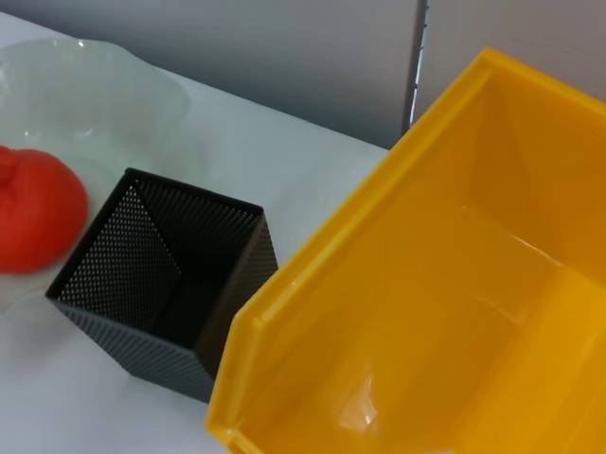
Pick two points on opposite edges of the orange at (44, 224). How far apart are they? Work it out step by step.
True span ~ 7.1 cm
Endpoints: (44, 152), (44, 267)
Apparent span = 267 - 152 = 115 px
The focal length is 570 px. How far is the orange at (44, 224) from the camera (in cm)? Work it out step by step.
Distance from the camera = focal length * true span / apparent span = 570 * 7.1 / 115 = 35.2 cm
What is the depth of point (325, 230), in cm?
23.6
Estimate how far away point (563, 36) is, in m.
0.330
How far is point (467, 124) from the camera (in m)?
0.291
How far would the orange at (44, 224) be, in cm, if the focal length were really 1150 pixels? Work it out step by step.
Distance from the camera = focal length * true span / apparent span = 1150 * 7.1 / 115 = 71.0 cm
